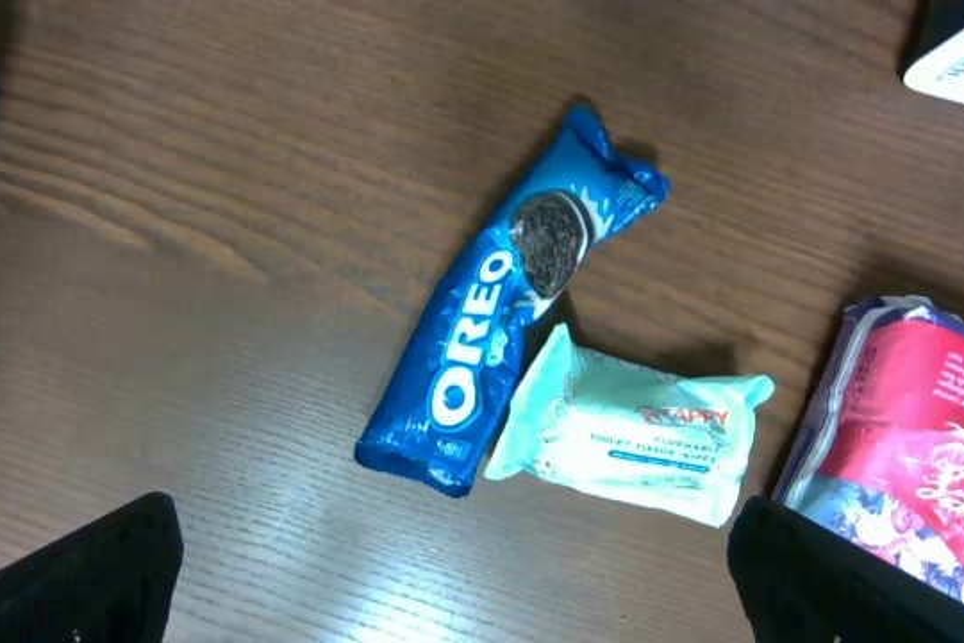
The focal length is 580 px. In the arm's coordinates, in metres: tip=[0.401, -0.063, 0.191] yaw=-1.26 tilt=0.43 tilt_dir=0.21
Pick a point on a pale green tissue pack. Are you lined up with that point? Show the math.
Pale green tissue pack: at (623, 431)
Where the gripper would land: (434, 384)
Offset right in the picture ~ 0.085 m
Offset up in the picture ~ -0.019 m
Picture right, in the arm's axes = (cos(yaw), sin(yaw)) = (cos(-1.26), sin(-1.26)) = (0.306, -0.952)
Picture up, in the arm's axes = (-sin(yaw), cos(yaw)) = (0.952, 0.306)
Move = offset right * picture right + offset up * picture up = 0.085 * (0.306, -0.952) + (-0.019) * (0.952, 0.306) = (0.008, -0.087) m
New position = tip + move = (0.401, -0.063) + (0.008, -0.087) = (0.409, -0.150) m
Length of the move = sqrt(0.008**2 + (-0.087)**2) = 0.087 m
Lined up (within 0.02 m)? 0.087 >= 0.02, so no
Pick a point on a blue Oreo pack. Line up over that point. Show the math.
Blue Oreo pack: at (584, 193)
Where the gripper would land: (434, 384)
Offset right in the picture ~ 0.067 m
Offset up in the picture ~ 0.088 m
Picture right, in the arm's axes = (cos(yaw), sin(yaw)) = (cos(-1.26), sin(-1.26)) = (0.306, -0.952)
Picture up, in the arm's axes = (-sin(yaw), cos(yaw)) = (0.952, 0.306)
Move = offset right * picture right + offset up * picture up = 0.067 * (0.306, -0.952) + 0.088 * (0.952, 0.306) = (0.104, -0.037) m
New position = tip + move = (0.401, -0.063) + (0.104, -0.037) = (0.505, -0.100) m
Length of the move = sqrt(0.104**2 + (-0.037)**2) = 0.110 m
Lined up already (within 0.02 m)? 0.110 >= 0.02, so no
